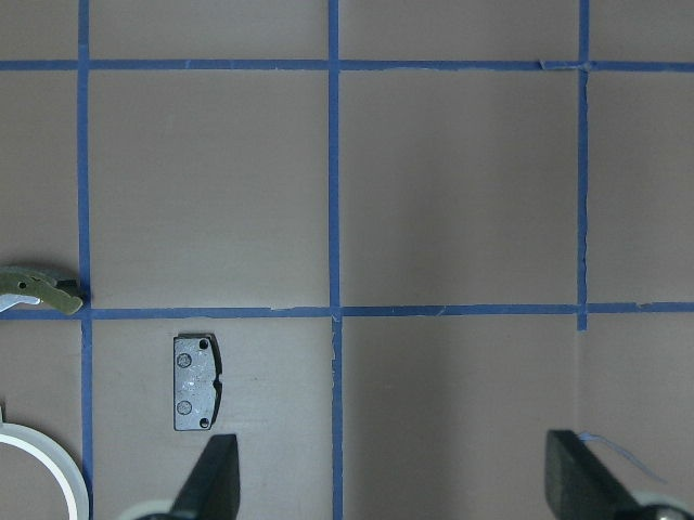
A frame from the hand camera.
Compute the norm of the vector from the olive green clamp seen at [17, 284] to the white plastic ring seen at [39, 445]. 6.0 inches
